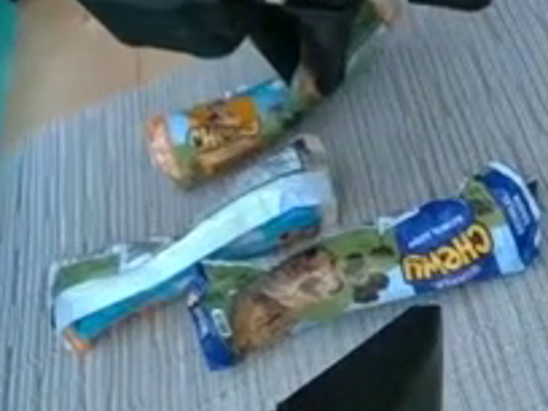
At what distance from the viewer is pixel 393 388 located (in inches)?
3.10

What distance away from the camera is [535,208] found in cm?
28.8

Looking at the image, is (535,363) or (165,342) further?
(165,342)

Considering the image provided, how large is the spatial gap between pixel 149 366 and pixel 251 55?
0.549 feet

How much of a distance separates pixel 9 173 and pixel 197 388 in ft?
0.667

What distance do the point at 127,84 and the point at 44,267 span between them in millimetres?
111

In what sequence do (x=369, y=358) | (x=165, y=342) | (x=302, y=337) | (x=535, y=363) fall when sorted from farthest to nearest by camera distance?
(x=165, y=342) > (x=302, y=337) > (x=535, y=363) > (x=369, y=358)

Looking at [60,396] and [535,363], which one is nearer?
[535,363]

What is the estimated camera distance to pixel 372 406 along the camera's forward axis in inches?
2.97

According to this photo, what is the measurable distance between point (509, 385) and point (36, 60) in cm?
37.4

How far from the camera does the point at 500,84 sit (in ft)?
1.142

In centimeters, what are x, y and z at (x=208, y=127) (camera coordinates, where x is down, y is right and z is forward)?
(-3.4, -2.7, 39.5)

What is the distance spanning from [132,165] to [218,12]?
183mm

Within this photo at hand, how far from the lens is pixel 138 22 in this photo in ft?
0.916

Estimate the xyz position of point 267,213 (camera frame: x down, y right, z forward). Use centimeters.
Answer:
(0.3, -0.1, 34.1)

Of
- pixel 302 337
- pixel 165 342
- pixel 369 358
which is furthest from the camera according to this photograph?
pixel 165 342

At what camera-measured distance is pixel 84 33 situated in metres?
0.540

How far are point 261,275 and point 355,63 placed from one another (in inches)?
5.04

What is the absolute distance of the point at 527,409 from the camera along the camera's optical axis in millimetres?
265

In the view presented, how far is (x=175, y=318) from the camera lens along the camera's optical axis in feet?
1.202

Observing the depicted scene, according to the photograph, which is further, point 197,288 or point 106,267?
point 106,267

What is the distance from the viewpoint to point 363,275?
301 mm

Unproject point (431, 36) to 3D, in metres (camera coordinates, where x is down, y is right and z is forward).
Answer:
(-0.076, 0.071, 0.385)
